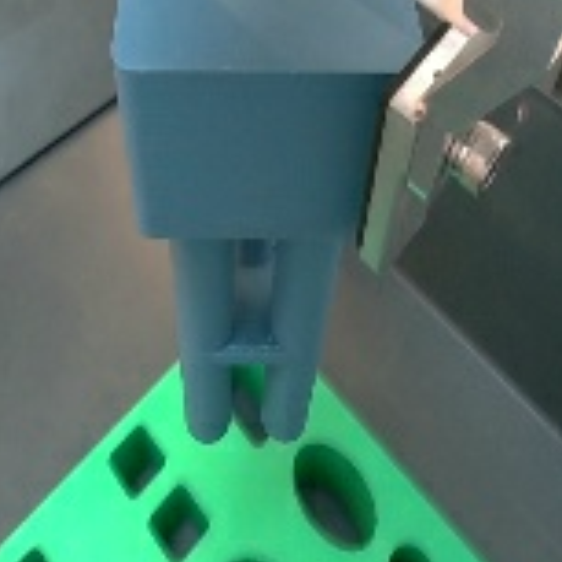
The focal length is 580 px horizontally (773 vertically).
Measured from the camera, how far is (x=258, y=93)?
0.394 feet

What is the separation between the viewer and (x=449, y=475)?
0.400m

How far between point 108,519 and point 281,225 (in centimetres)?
23.2

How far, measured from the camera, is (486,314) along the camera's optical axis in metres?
0.428

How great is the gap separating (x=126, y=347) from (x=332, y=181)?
32.4 centimetres

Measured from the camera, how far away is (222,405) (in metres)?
0.213

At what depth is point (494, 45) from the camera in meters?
0.103

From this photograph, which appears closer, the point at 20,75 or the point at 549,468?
the point at 549,468

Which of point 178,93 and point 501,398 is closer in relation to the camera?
point 178,93

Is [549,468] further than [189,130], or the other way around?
[549,468]

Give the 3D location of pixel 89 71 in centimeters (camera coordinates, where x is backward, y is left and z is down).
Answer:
(-53.9, 18.5, -15.3)

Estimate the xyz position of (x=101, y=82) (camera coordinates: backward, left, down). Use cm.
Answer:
(-54.5, 17.6, -14.6)

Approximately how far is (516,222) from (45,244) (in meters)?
0.360

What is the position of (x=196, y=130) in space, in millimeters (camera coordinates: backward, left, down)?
(-125, 19, -25)

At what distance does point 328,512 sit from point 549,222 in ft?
0.646

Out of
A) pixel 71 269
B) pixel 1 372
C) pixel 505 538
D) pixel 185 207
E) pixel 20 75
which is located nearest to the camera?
pixel 185 207

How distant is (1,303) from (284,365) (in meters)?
0.330

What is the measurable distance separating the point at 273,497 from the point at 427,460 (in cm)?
12.5

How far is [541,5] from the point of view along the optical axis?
97 mm

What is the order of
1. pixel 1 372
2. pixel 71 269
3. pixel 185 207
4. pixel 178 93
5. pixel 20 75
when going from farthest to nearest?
1. pixel 20 75
2. pixel 71 269
3. pixel 1 372
4. pixel 185 207
5. pixel 178 93

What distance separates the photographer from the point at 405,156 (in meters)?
0.116

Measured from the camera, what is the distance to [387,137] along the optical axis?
4.61 inches

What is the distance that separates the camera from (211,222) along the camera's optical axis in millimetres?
144
